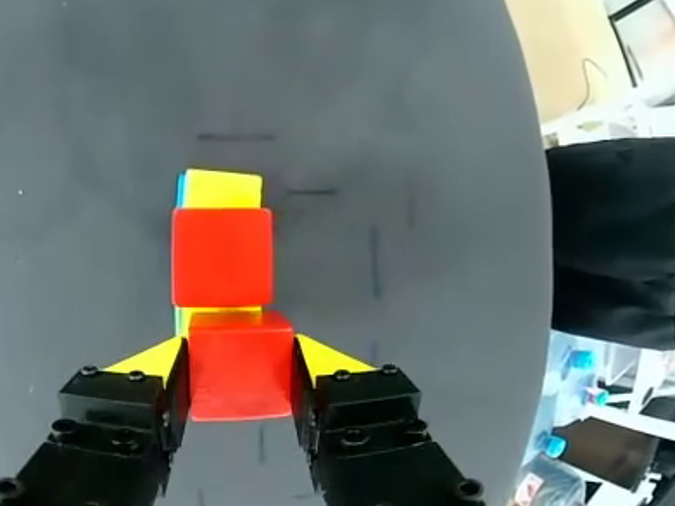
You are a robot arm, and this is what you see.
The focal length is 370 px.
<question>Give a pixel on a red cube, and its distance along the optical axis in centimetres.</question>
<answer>[237, 391], 10 cm</answer>
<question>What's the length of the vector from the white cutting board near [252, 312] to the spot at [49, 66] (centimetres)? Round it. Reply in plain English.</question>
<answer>I don't see a white cutting board.</answer>
